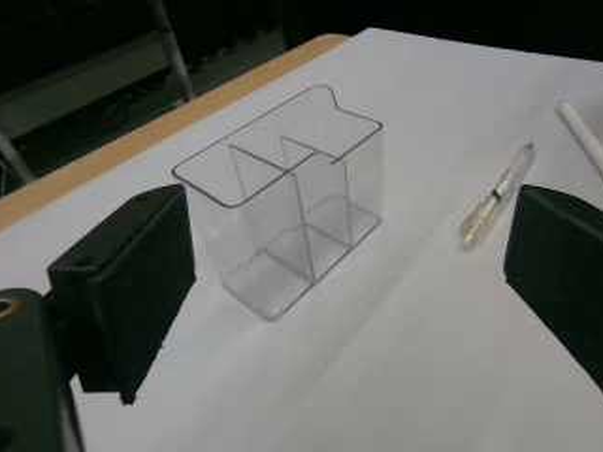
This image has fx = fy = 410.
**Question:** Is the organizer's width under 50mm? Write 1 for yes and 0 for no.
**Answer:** 0

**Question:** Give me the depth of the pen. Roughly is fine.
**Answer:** around 326mm

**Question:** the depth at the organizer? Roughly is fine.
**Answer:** around 234mm

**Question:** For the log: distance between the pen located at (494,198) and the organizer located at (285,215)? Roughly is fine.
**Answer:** around 185mm

